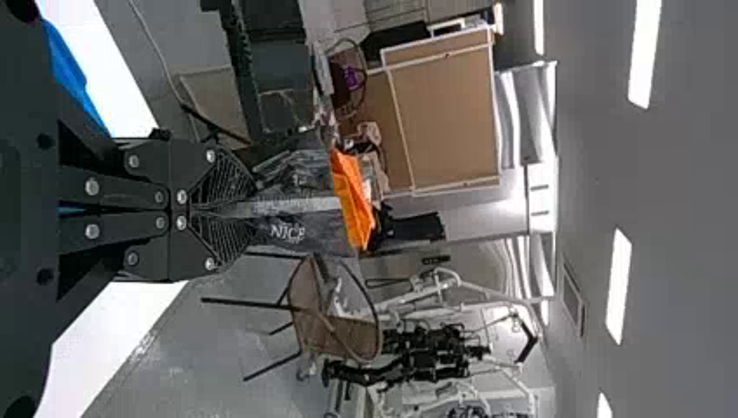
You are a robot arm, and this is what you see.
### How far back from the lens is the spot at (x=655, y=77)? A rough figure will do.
2.73 meters

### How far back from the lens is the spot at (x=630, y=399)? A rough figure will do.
3.71 meters

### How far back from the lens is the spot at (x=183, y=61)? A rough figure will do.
2.05 meters

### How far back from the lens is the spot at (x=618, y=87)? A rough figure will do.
3.20 meters

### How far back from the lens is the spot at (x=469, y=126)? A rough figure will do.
3.60 meters

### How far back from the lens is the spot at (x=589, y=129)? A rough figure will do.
3.79 meters

